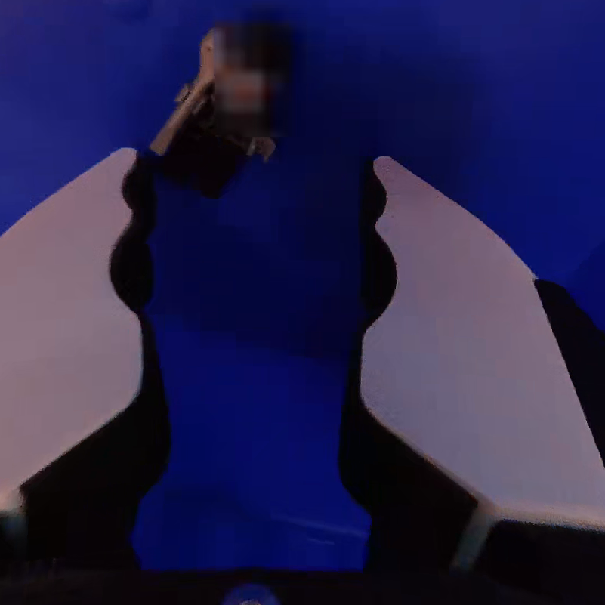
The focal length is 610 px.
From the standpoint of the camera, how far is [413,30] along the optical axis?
0.119 meters

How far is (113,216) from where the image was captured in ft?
0.327

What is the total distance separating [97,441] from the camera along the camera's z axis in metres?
0.069

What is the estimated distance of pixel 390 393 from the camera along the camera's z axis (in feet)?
0.252

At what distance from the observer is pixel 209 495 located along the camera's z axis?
6.29 inches

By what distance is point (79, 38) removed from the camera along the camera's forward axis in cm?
11.6

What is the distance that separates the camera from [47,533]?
67mm

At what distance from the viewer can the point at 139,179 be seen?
0.377ft
